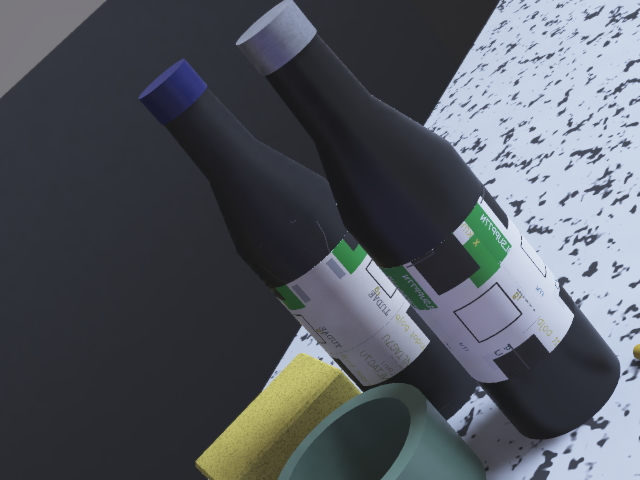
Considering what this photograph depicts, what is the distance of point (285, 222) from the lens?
53.1cm

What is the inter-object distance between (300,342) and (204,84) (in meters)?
0.30

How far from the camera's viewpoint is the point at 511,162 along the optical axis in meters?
0.78

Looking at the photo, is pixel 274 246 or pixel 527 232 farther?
pixel 527 232

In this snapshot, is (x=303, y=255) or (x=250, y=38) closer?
(x=250, y=38)

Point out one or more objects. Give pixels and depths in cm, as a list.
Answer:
- bottle (440, 237): 45.9 cm

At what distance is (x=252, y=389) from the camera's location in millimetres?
1105

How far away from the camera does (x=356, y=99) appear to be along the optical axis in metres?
0.45

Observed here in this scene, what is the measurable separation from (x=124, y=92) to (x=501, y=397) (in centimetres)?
69.8

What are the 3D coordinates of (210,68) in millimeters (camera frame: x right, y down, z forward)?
(-121, -189, 1188)

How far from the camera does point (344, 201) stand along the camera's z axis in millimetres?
466

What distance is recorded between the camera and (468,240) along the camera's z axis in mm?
462

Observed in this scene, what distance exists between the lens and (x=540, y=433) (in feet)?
1.66

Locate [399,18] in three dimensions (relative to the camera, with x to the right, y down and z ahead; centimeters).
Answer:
(10.7, -29.8, 144.9)

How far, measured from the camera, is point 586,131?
0.74 meters

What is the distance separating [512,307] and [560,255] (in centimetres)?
16.7

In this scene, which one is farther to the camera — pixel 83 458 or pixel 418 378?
pixel 83 458

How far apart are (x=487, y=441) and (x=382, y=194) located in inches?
6.14
